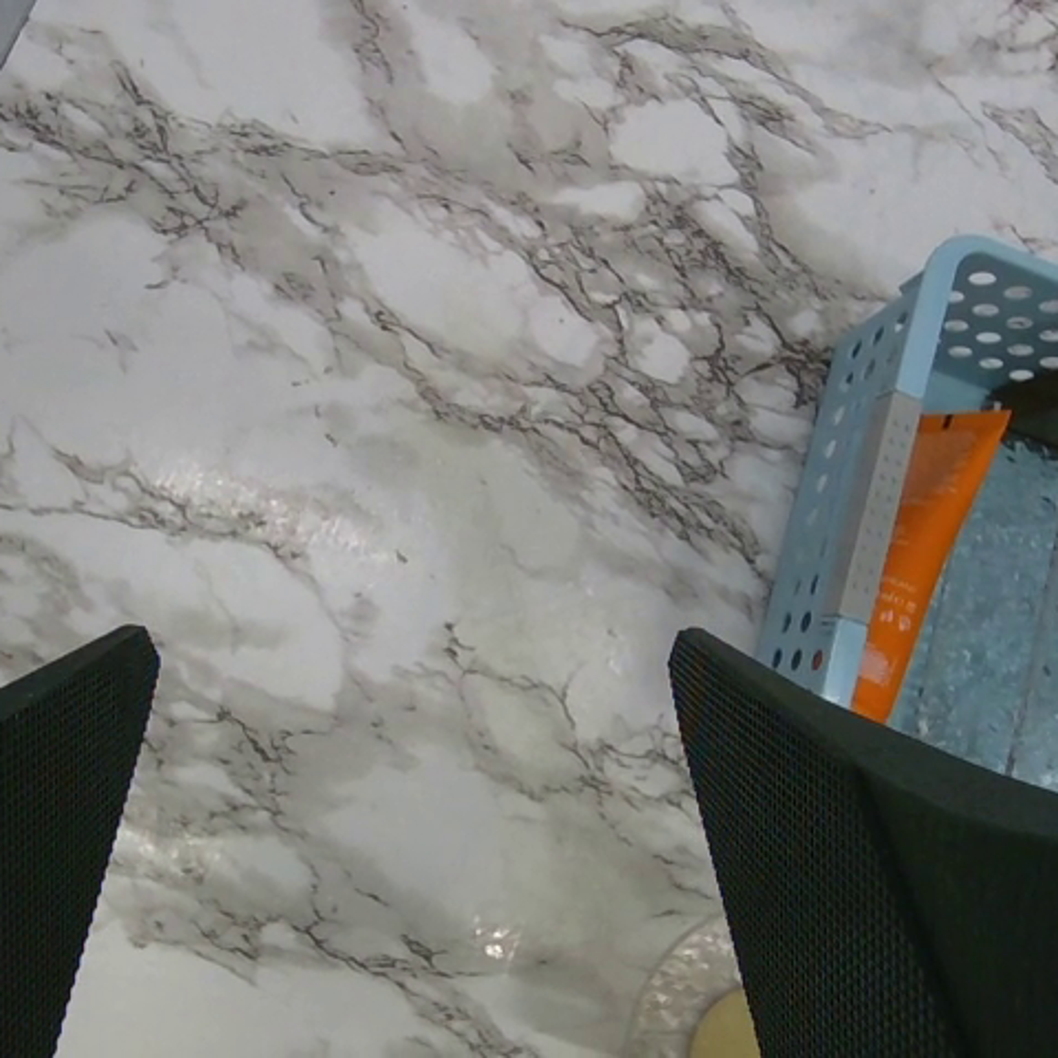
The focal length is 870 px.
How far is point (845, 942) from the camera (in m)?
0.09
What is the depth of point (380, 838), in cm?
32.9
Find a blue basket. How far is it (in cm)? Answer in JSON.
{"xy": [988, 318], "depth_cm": 33.3}
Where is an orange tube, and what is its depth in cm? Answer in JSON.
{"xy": [955, 450], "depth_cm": 32.8}
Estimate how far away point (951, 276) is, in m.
0.29
